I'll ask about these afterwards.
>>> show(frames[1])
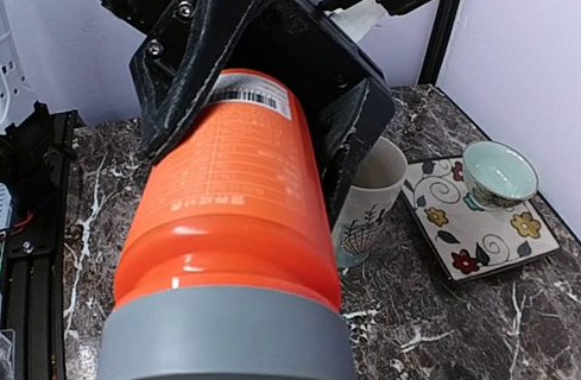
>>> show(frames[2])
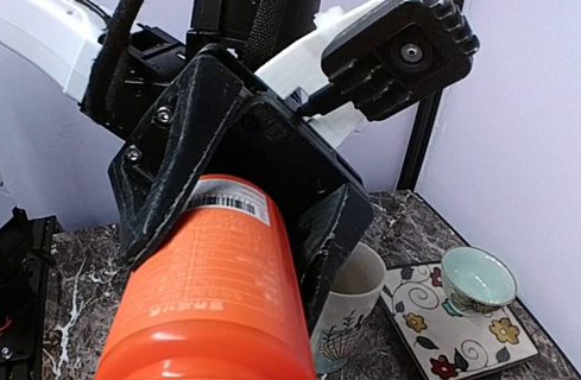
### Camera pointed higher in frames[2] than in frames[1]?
yes

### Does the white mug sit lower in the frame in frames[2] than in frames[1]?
yes

